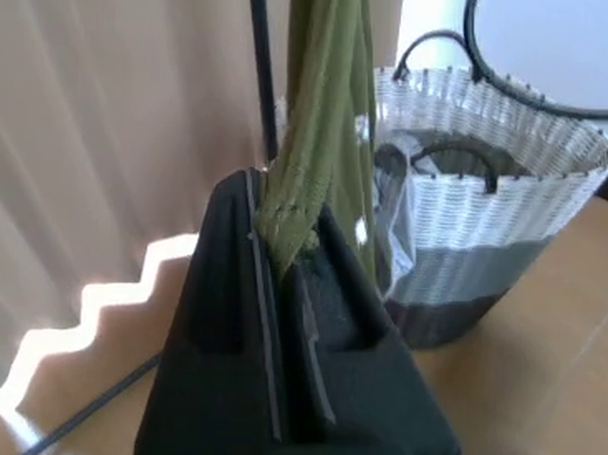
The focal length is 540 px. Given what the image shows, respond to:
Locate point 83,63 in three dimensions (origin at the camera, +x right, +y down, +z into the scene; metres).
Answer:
(-0.352, -0.263, 0.814)

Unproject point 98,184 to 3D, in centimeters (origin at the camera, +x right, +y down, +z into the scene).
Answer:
(-37.9, -8.0, 95.1)

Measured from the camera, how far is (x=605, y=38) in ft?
4.129

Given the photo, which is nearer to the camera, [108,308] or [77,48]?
[77,48]

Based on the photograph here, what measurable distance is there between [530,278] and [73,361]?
3.248ft

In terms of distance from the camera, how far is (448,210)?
0.799m

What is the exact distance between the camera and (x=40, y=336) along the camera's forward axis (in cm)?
103.2

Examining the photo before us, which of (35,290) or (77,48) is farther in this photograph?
(35,290)

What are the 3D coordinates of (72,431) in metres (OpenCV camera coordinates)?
(-0.443, 0.391, 0.986)

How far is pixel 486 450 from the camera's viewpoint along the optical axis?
998mm

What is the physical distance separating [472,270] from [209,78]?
0.583 metres

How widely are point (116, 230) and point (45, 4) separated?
0.459 meters

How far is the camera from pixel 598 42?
126.7cm

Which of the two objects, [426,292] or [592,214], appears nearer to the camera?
[426,292]

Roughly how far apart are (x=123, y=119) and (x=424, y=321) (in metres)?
0.650

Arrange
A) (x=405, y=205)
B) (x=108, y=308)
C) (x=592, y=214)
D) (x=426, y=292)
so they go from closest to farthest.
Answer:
(x=405, y=205)
(x=426, y=292)
(x=108, y=308)
(x=592, y=214)

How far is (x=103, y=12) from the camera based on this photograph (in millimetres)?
799

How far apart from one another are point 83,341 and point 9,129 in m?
0.521

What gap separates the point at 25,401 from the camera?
3.347 ft

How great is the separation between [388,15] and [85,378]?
3.453 feet

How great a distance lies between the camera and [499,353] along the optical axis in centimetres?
111.9

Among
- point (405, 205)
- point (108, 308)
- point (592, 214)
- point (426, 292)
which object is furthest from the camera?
point (592, 214)

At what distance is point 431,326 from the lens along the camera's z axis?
40.72 inches
